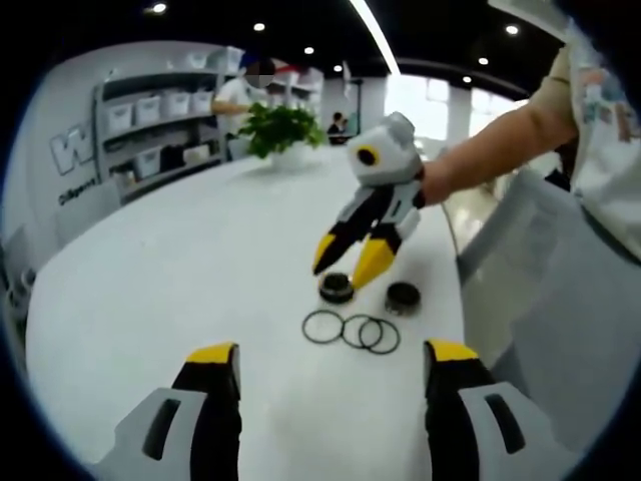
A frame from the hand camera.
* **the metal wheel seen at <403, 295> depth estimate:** 222 mm
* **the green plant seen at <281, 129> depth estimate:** 695 mm
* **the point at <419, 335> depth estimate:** 196 mm
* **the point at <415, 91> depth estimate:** 3700 mm
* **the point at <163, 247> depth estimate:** 346 mm
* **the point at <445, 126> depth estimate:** 3833 mm
